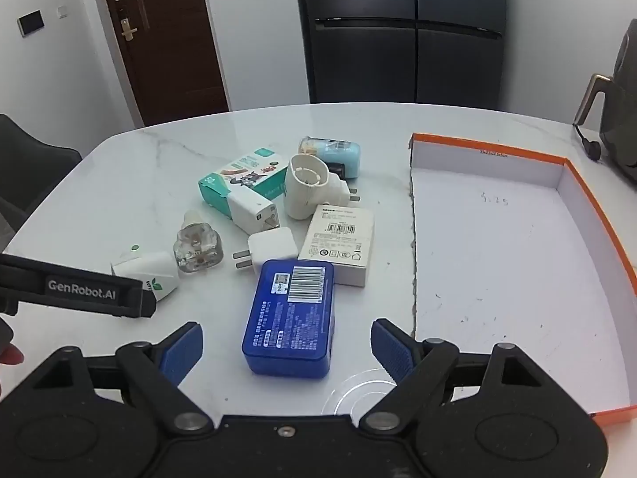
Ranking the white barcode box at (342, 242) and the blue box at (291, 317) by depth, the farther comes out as the white barcode box.
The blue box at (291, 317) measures 59 millimetres across.
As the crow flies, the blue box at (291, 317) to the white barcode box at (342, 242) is 89 millimetres.
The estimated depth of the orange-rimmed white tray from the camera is 347 millimetres.
